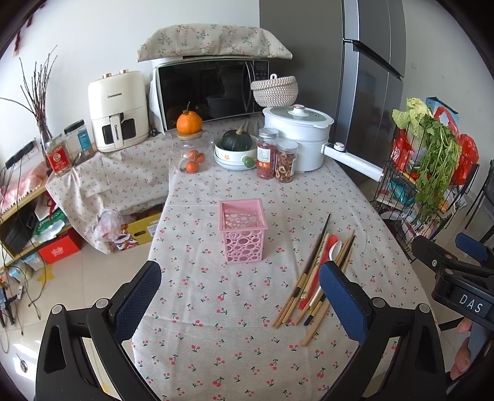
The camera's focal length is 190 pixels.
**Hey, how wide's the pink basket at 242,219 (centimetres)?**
7.0 cm.

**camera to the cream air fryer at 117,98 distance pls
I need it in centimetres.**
47.2 cm.

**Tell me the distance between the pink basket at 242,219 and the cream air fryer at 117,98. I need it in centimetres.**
60.2 cm.

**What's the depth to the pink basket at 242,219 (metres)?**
0.377 m.

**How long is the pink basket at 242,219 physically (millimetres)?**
121 mm.

